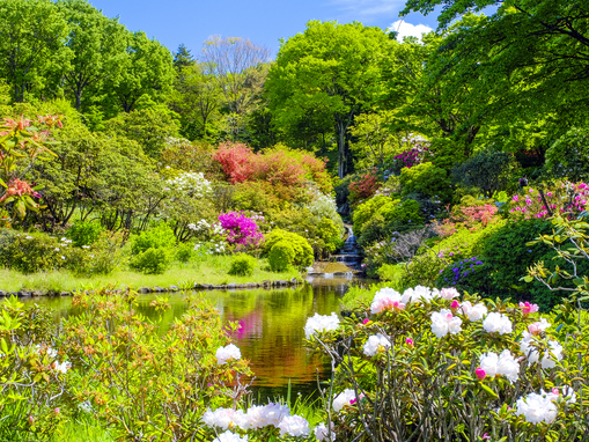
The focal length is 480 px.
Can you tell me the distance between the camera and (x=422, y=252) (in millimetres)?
10685

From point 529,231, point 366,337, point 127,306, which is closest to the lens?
point 366,337

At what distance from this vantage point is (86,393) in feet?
8.99

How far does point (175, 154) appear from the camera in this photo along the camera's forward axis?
22714 millimetres

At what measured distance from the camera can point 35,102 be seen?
2474cm

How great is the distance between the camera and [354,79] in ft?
101

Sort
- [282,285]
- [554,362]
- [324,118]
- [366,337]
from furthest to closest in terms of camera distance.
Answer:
1. [324,118]
2. [282,285]
3. [366,337]
4. [554,362]

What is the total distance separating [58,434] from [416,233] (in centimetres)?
1181

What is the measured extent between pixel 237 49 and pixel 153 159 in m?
17.8

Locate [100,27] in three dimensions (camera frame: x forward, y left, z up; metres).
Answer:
(32.85, 13.23, 13.19)

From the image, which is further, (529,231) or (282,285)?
(282,285)

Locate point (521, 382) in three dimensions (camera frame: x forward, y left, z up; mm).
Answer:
(2106, -1012, -721)

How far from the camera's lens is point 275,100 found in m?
35.0

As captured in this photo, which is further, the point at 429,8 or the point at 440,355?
the point at 429,8

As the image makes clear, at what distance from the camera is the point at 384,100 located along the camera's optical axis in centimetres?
2064

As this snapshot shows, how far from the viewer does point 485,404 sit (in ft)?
6.56

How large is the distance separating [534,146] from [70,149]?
13915mm

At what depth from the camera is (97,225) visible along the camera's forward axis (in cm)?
1491

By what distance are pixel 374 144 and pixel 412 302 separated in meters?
26.0

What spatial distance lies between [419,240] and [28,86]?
87.6 ft

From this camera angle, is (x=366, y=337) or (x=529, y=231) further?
(x=529, y=231)

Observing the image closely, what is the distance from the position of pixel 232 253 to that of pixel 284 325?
8.71 metres

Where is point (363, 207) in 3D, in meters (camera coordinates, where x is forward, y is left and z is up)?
(19.70, -2.87, 0.55)
